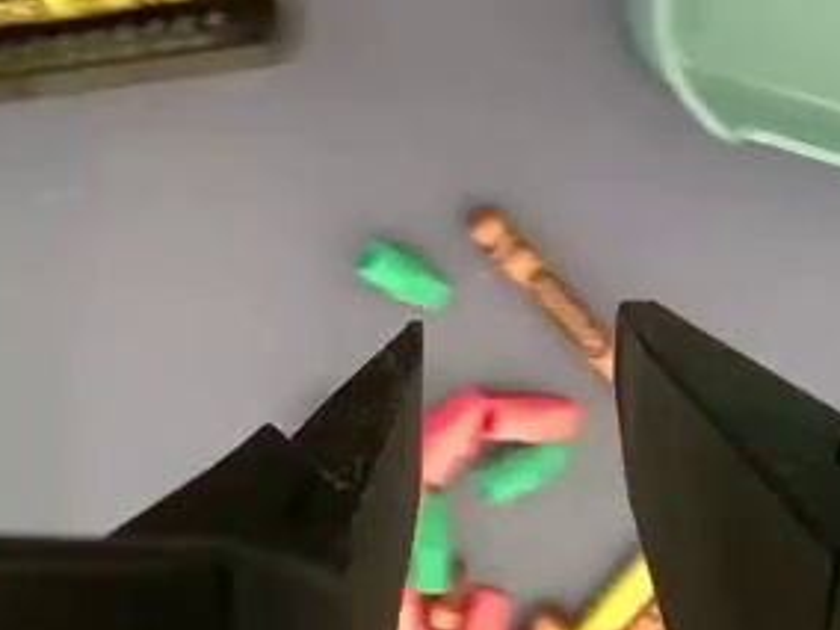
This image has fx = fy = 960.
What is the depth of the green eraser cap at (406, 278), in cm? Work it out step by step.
True size ≈ 2.5 cm
Edge pixels: (362, 252), (445, 302)
Size in the image = √((445 − 362)² + (302 − 252)²) = 97 px
Distance from the camera = focal length × true size / size in the image = 960 × 2.5 / 97 = 24.7 cm
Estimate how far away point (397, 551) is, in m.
0.083
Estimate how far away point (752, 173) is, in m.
0.239
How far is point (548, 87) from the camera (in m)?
0.233
